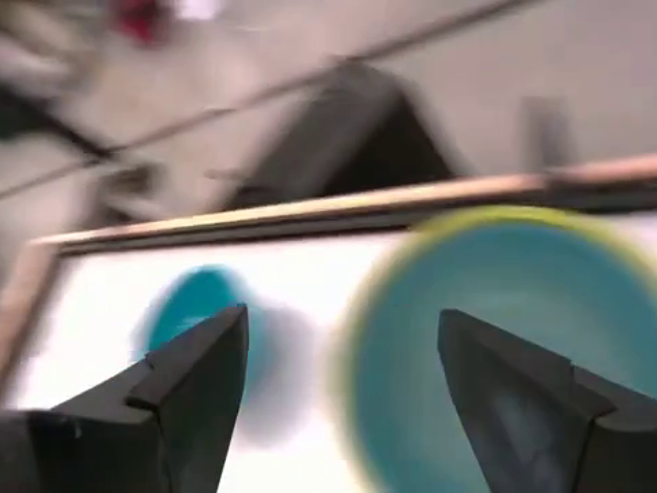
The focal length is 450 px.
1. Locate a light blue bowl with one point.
(535, 295)
